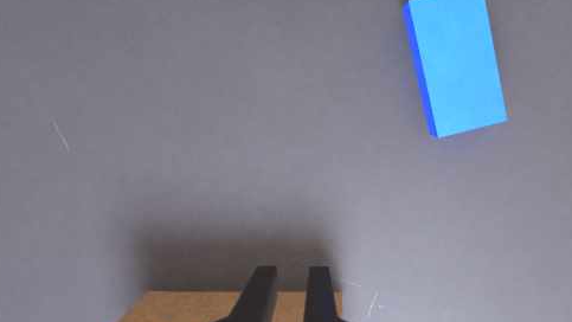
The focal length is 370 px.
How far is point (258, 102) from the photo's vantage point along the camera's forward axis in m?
0.191

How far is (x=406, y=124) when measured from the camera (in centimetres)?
18.1

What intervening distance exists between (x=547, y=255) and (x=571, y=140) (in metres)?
0.060

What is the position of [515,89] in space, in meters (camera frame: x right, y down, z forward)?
(0.111, -0.035, 0.170)

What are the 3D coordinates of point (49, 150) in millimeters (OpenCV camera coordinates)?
(-126, -5, 213)

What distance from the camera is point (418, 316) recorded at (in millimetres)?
196

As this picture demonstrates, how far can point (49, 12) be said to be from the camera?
0.657 feet

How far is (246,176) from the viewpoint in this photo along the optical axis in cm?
19.8

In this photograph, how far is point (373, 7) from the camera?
17.5 cm

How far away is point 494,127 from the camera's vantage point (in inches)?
6.87

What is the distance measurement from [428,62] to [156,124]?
0.452ft

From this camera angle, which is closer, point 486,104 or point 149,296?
point 486,104

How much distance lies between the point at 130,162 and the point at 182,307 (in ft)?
0.265

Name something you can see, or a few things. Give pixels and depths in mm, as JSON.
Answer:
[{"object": "block", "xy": [455, 59], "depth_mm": 157}]

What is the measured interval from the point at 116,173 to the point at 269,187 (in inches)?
3.25

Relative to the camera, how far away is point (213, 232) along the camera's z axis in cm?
20.7
